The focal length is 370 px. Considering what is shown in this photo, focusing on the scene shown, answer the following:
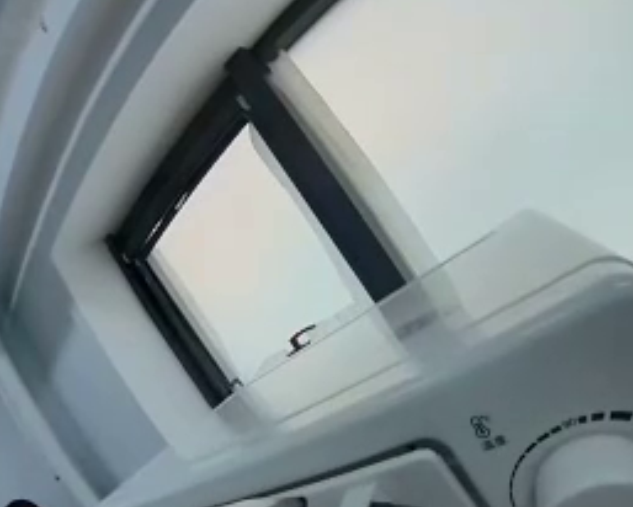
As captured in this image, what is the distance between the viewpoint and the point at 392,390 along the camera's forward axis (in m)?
0.106

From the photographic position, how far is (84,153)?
106.0cm

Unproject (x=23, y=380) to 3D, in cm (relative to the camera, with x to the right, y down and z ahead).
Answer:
(-141.3, 54.9, 145.3)

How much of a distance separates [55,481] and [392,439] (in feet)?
6.840

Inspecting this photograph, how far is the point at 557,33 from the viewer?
2.413ft

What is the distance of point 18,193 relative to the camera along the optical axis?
3.909ft

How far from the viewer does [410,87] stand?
925 millimetres

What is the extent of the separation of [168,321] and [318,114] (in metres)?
0.974

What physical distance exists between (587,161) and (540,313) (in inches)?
36.34

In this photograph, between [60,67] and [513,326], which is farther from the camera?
[60,67]

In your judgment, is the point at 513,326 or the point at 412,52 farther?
the point at 412,52

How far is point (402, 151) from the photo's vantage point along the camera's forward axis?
0.966 meters

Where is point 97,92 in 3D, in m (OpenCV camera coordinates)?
(-0.633, -0.484, 0.988)

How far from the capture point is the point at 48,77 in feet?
3.020

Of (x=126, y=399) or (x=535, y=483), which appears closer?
(x=535, y=483)

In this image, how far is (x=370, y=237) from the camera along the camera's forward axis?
958mm

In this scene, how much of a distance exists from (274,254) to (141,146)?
0.556 meters

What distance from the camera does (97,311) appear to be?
1.273 meters

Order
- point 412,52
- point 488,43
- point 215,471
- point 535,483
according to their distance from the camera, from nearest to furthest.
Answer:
point 535,483 → point 215,471 → point 488,43 → point 412,52

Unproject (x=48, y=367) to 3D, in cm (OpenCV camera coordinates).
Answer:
(-130.9, 50.6, 152.7)

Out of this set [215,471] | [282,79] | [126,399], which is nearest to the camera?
[215,471]

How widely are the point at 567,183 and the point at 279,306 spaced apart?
0.945 meters

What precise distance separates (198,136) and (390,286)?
2.568 ft
